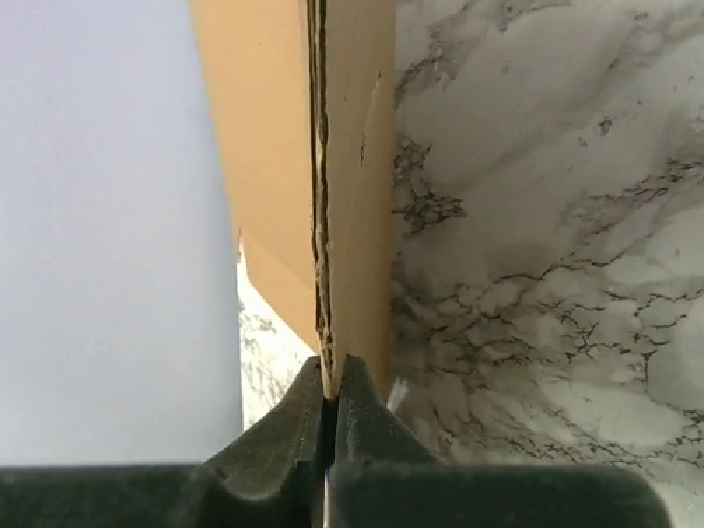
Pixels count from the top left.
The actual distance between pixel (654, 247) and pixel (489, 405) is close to 13.9 cm.
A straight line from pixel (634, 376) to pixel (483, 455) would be 12.3 cm long.
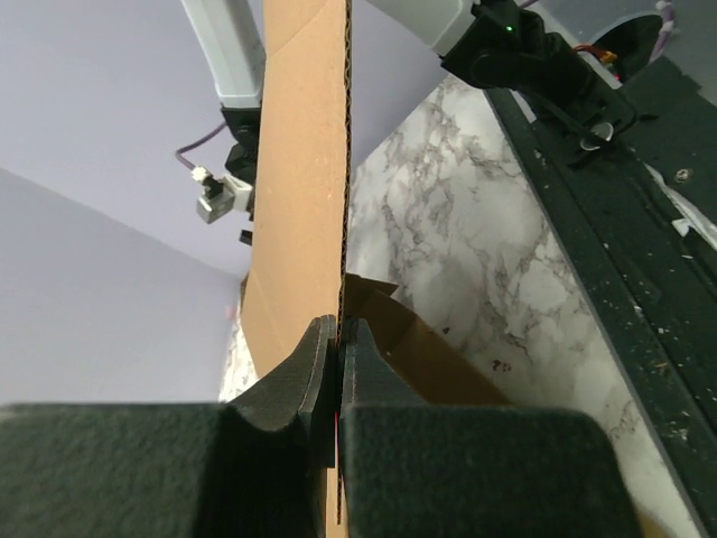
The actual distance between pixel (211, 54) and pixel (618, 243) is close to 43.5 cm.
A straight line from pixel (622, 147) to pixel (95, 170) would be 90.0 cm long.
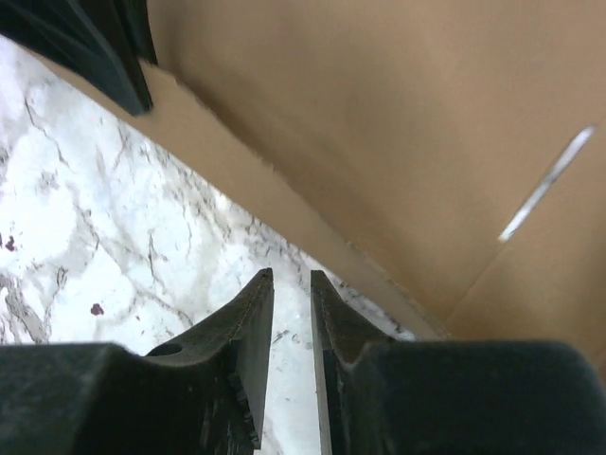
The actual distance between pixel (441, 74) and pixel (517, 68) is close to 3.3 cm.
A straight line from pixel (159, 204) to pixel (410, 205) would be 14.1 cm long.
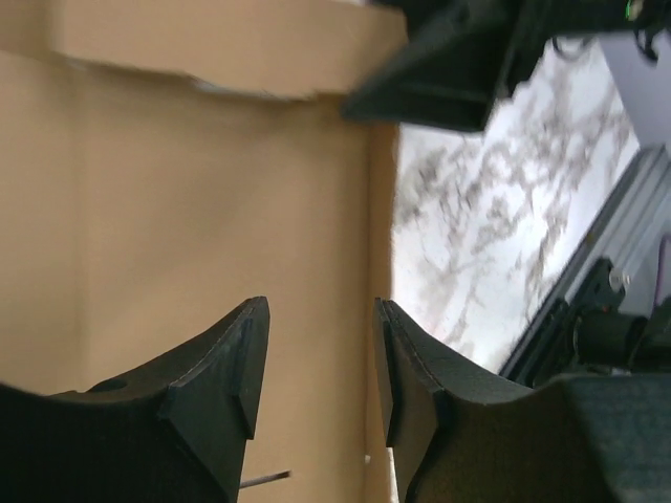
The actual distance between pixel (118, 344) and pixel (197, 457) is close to 18.8 cm.
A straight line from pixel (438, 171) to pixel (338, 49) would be 16.9 cm long.
